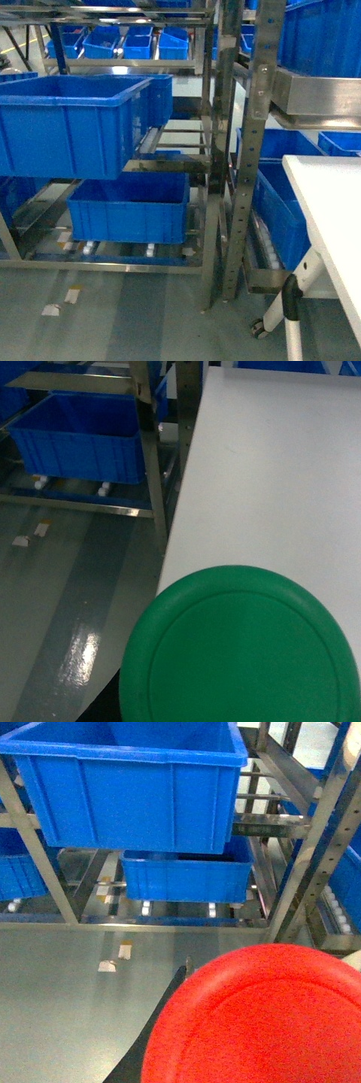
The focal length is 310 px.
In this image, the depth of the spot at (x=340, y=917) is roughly 927 millimetres.
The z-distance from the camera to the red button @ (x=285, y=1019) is 84 millimetres.
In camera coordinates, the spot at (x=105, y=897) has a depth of 1438 millimetres.
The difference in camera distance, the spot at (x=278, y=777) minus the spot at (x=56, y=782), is 467 millimetres.
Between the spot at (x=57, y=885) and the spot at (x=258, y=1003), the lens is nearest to the spot at (x=258, y=1003).
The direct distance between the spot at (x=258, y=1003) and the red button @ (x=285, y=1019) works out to 9 millimetres.
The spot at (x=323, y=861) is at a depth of 793 millimetres.
